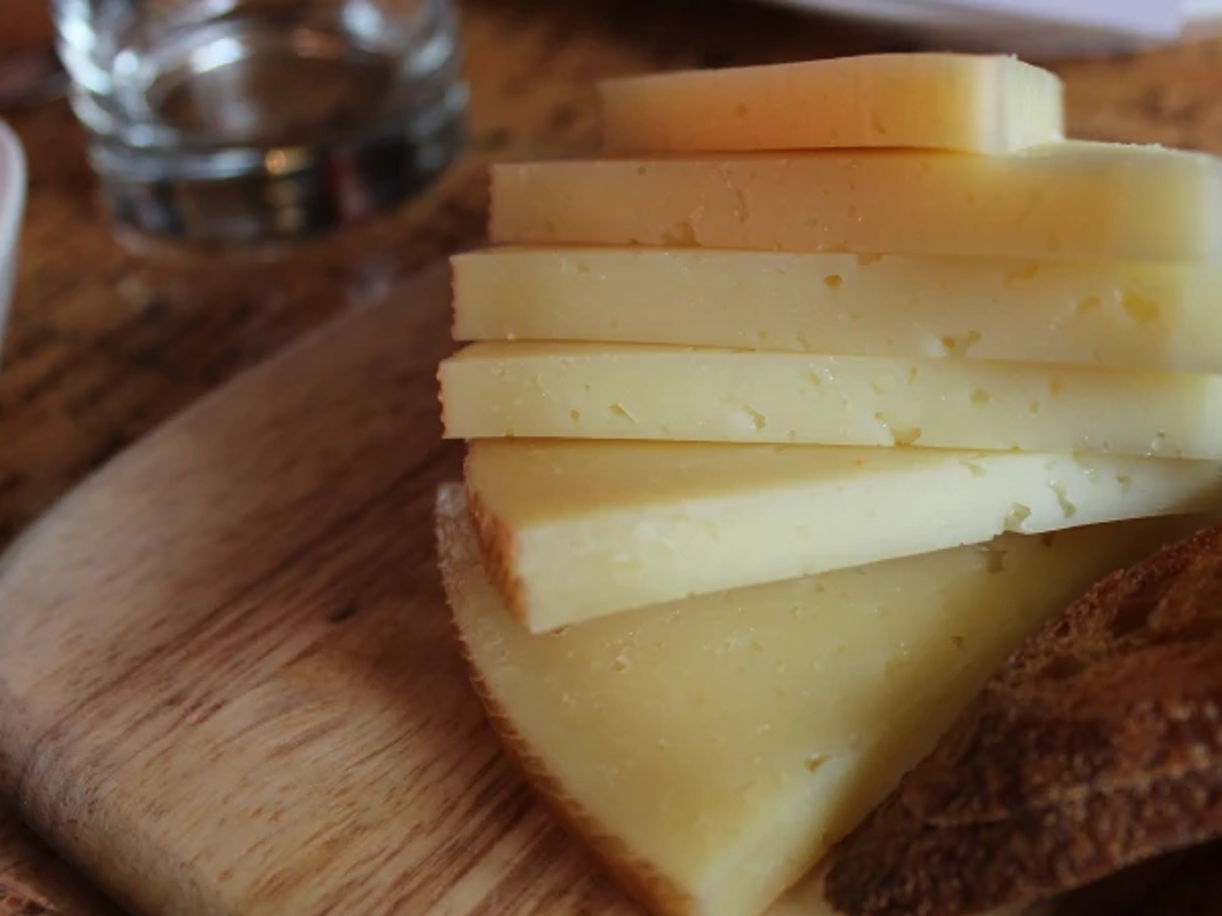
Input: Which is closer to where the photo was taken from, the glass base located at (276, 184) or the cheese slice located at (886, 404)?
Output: cheese slice
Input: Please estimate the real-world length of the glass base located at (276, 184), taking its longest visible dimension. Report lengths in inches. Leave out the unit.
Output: 2.2
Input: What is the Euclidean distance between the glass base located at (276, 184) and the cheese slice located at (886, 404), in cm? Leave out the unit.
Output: 14.3
